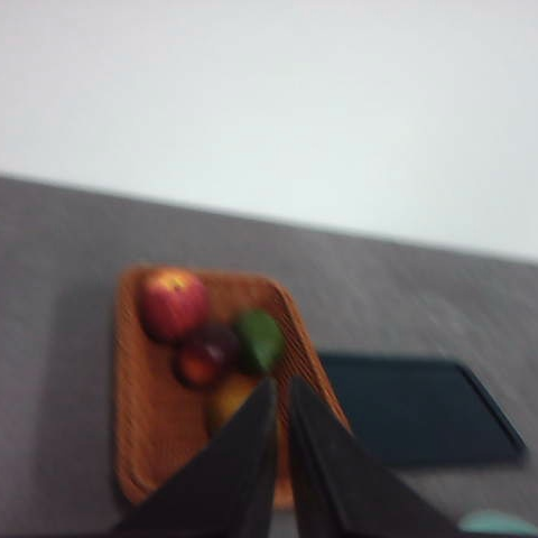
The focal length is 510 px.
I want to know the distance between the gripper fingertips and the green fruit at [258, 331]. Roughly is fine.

About 16 inches from the green fruit at [258, 331].

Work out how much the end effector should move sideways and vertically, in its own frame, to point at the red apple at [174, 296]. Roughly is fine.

To line the gripper up with the red apple at [174, 296] in its own frame, it should move 4 inches to the left and 5 inches down.

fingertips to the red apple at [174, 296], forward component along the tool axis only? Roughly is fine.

Approx. 14 inches.

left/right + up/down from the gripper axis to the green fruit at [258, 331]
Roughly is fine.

In the end effector's frame, pointing the fingers straight at the green fruit at [258, 331] calls for a shift of 1 inch to the left and 7 inches down.

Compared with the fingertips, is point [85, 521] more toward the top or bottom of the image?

Point [85, 521] is nearer the bottom of the image than the fingertips.

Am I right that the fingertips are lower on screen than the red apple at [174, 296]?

Yes.

